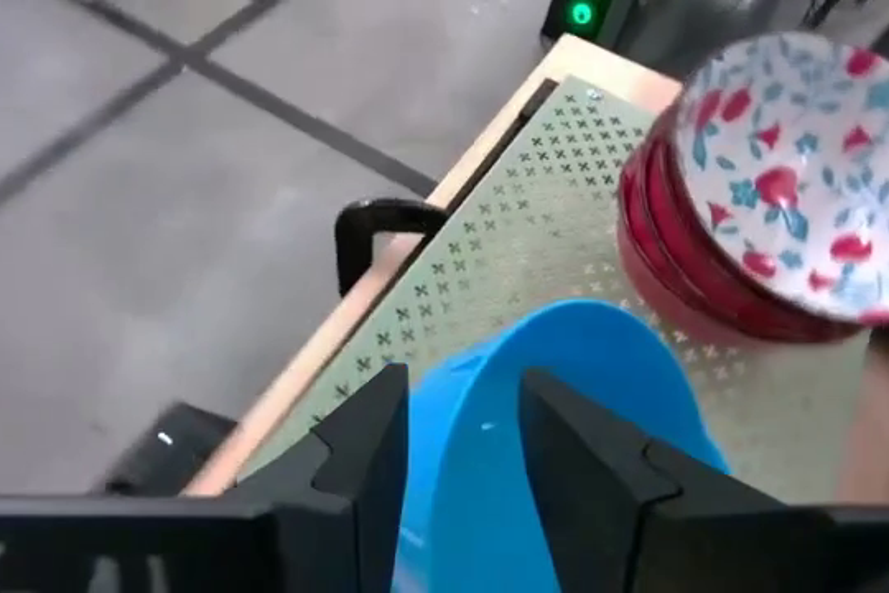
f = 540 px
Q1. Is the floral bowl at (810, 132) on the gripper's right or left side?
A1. right

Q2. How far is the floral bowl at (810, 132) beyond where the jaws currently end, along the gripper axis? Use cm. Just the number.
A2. 15.2

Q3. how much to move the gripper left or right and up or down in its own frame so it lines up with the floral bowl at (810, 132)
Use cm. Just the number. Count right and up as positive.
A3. (16.2, 4.6)

